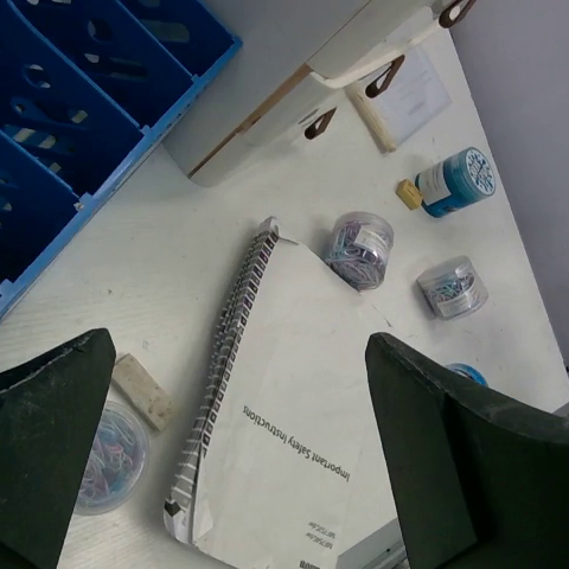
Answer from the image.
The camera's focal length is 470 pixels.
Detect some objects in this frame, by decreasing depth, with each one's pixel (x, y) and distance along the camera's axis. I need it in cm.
1. white notepad: [416, 95]; 64.8 cm
2. yellow cube: [407, 190]; 55.7 cm
3. blue plastic bottle: [466, 178]; 53.5 cm
4. clear paper clip container: [453, 289]; 50.1 cm
5. clear paper clip container: [362, 243]; 42.0 cm
6. white spiral notebook: [264, 479]; 34.3 cm
7. whiteboard eraser: [129, 376]; 30.9 cm
8. white plastic box: [295, 62]; 27.6 cm
9. clear paper clip container: [119, 453]; 26.1 cm

